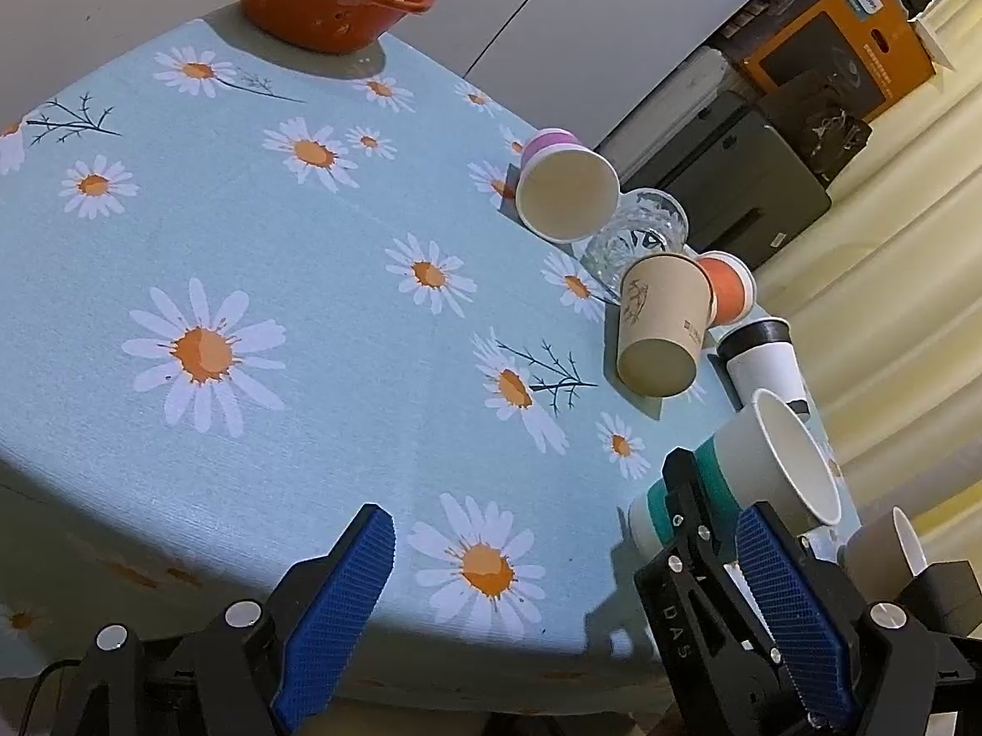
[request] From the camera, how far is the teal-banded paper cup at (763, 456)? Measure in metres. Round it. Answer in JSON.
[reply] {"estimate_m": 0.20}
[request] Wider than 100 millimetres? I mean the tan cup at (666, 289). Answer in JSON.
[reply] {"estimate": false}
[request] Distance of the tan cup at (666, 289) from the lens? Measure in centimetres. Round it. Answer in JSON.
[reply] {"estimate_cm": 33}
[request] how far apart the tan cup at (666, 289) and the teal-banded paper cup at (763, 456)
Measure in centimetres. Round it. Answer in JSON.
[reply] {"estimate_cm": 16}
